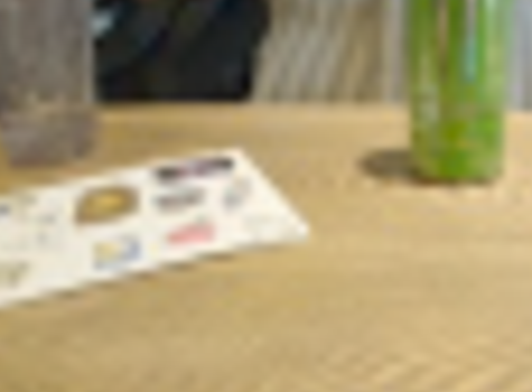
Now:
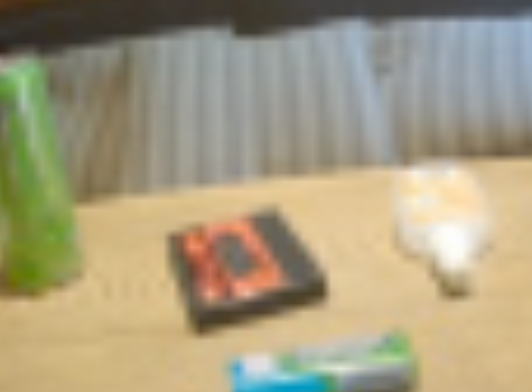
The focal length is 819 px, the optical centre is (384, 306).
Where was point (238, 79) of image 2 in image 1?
hidden
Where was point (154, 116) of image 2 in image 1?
hidden
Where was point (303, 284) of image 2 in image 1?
out of view
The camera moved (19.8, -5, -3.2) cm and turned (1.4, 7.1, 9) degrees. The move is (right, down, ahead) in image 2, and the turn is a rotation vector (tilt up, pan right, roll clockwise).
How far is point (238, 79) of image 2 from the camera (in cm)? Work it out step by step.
Match in image 1: hidden, so can't triangulate
Depth: about 128.1 cm
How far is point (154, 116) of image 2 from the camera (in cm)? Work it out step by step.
Match in image 1: hidden, so can't triangulate
Depth: about 124.4 cm
